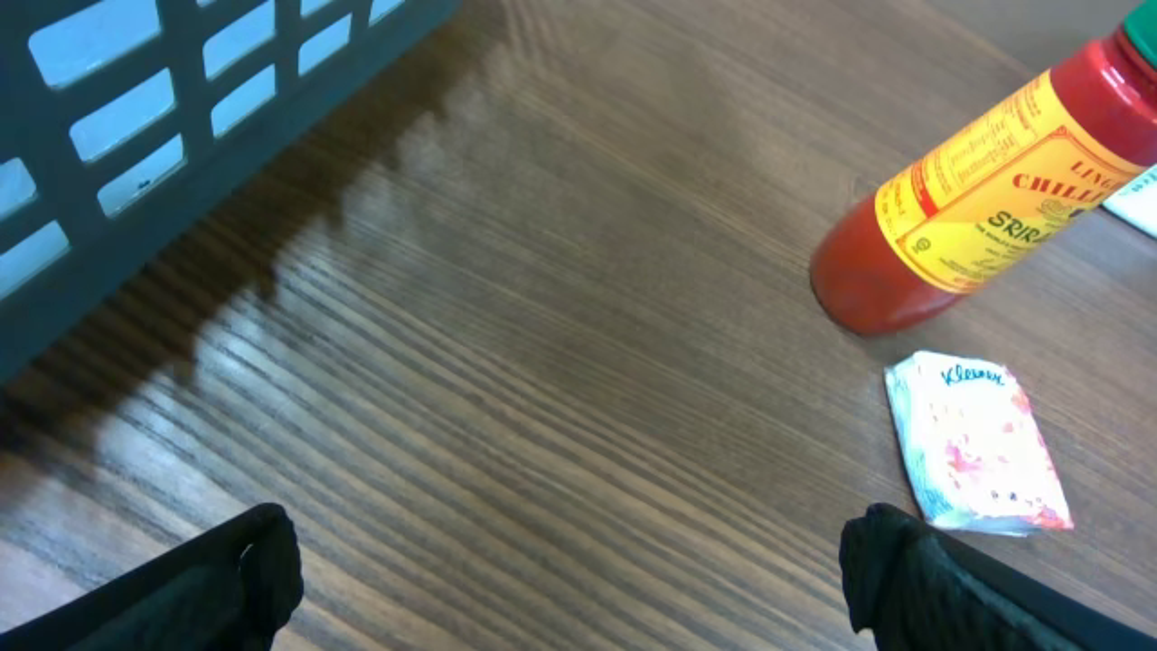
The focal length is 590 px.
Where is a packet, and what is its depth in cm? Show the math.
Location: (982, 472)
Endpoints: (942, 355), (1002, 533)
Span in the image = sqrt((1002 - 942)^2 + (533 - 355)^2) = 188 px
Actual span ≈ 7.6 cm
Depth = focal length * actual span / span in the image = 590 * 7.6 / 188 = 23.9 cm
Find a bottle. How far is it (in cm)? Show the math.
Location: (1038, 161)
Endpoints: (969, 124), (1048, 237)
Span in the image = sqrt((1048 - 969)^2 + (237 - 124)^2) = 138 px
Actual span ≈ 5.0 cm
Depth = focal length * actual span / span in the image = 590 * 5.0 / 138 = 21.4 cm
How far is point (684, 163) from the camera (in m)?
0.30
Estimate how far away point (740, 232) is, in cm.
29.1
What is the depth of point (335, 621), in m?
0.16
